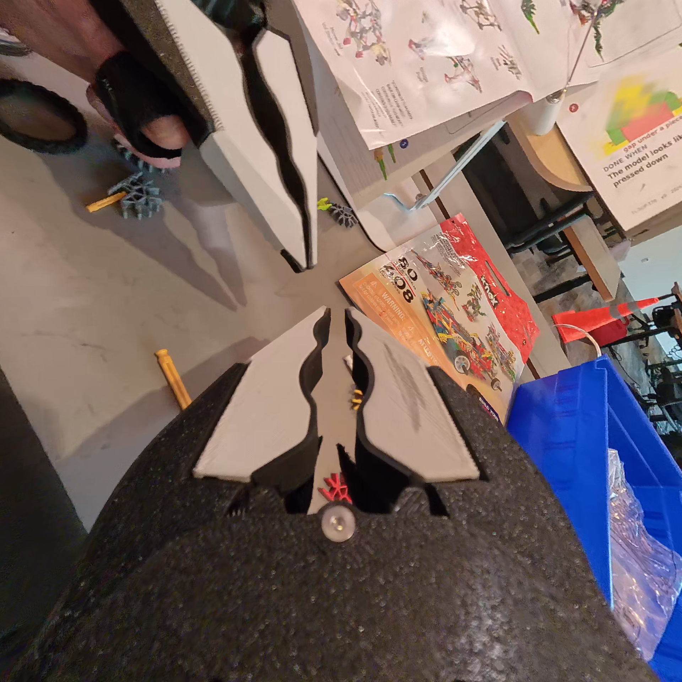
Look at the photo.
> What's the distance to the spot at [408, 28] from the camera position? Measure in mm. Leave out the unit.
175
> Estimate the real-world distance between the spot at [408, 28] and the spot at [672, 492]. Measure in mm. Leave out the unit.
562
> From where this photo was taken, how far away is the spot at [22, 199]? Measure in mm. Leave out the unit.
155
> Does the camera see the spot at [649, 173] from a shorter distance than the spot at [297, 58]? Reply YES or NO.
NO
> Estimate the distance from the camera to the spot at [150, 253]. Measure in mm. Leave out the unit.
184
